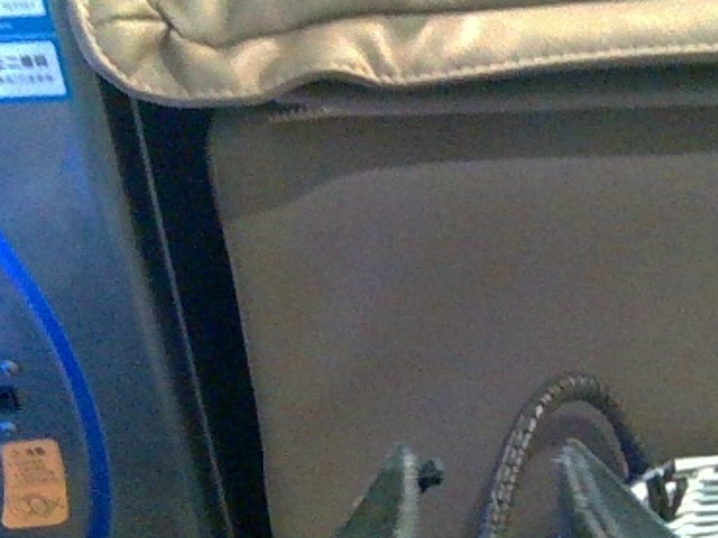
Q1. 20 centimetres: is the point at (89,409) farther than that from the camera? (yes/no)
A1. yes

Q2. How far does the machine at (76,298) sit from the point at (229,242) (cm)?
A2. about 7.2 centimetres

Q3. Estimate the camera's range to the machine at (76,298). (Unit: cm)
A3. about 35.1 centimetres

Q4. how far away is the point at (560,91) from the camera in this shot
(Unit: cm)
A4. about 30.6 centimetres

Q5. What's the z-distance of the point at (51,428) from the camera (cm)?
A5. about 39.4 centimetres

